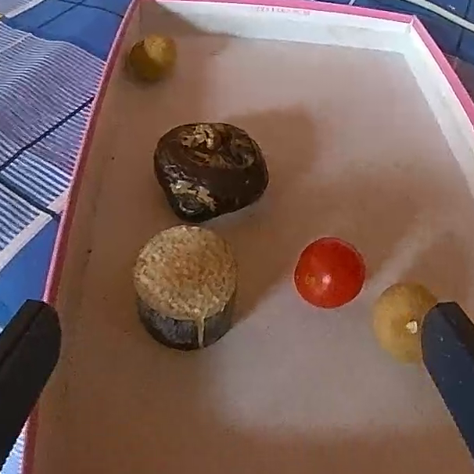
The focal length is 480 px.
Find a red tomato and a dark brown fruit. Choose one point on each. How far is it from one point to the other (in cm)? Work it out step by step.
Red tomato: at (328, 278), depth ≈ 16.4 cm
Dark brown fruit: at (210, 168), depth ≈ 19.1 cm
Difference across the image ≈ 5.7 cm
Depth difference = 19.1 - 16.4 = 2.7 cm
Total distance = sqrt(difference across the image^2 + depth difference^2) = sqrt(5.7^2 + 2.7^2) = 6.3 cm
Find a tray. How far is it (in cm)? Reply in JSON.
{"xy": [280, 461], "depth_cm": 13.5}
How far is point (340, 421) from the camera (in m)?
0.146
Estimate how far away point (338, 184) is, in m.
0.224
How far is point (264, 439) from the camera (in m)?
0.140
